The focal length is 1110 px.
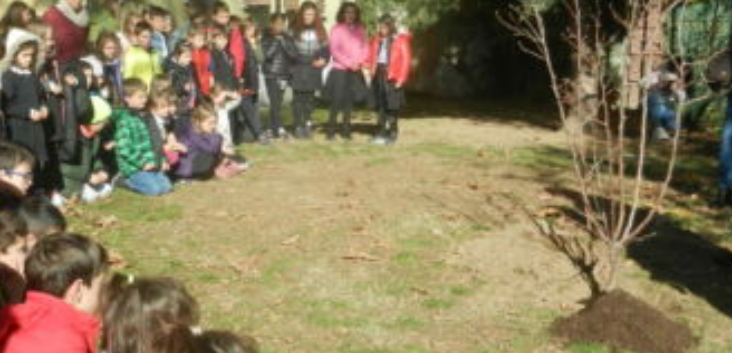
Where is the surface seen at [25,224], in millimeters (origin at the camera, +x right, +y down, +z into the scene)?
(-1454, 205, 4674)

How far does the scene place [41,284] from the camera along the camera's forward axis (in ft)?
12.3

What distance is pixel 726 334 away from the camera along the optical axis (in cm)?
593

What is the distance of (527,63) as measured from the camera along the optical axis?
2278 centimetres

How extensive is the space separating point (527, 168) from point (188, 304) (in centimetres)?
921

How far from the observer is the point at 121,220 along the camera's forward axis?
28.1 ft

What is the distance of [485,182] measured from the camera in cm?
1086

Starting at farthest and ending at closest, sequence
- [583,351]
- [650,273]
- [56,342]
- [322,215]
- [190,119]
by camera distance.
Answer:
[190,119] > [322,215] > [650,273] > [583,351] > [56,342]

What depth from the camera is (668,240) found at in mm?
8123

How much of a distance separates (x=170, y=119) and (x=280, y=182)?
1.22m

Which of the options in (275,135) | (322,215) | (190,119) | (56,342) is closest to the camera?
(56,342)

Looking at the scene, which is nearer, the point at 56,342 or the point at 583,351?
the point at 56,342

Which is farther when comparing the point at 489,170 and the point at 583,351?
the point at 489,170

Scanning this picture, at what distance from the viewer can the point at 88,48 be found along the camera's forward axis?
10.9m

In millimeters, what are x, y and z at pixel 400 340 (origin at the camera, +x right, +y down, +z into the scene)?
(174, 837, 5702)

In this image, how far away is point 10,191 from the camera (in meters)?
5.95

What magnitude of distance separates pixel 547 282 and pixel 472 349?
1.40 meters

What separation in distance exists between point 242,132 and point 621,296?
27.8ft

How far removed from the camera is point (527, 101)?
2236cm

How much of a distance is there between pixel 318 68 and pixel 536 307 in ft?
26.7

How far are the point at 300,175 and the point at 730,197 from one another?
13.0 feet

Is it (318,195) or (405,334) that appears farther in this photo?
(318,195)

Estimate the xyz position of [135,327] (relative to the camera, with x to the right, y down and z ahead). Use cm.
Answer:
(-62, 40, 293)
